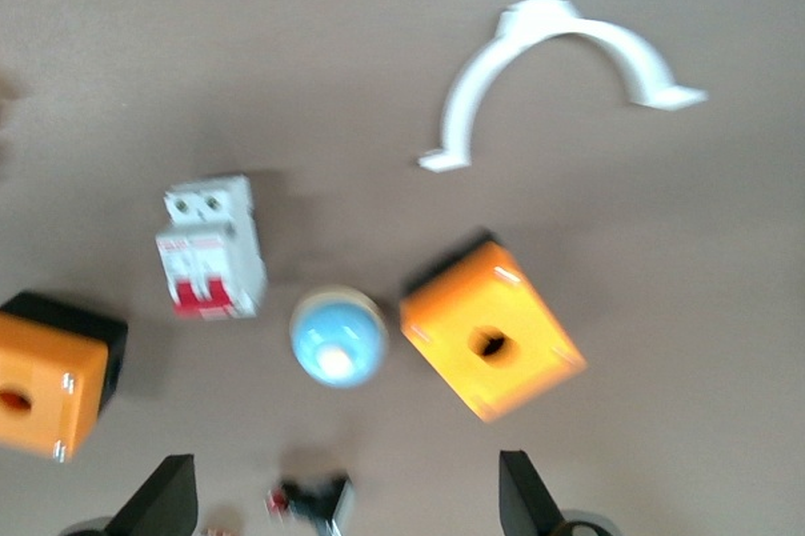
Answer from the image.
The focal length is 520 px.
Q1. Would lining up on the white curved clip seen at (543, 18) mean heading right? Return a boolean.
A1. True

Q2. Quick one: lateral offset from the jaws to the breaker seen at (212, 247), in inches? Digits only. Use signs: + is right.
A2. -3.1

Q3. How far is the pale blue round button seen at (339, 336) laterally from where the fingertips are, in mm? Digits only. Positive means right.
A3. -15

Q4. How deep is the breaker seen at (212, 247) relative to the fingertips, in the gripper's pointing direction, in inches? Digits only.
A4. 4.7

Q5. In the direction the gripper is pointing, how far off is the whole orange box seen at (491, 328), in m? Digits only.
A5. 0.132

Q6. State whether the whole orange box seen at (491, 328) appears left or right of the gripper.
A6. right

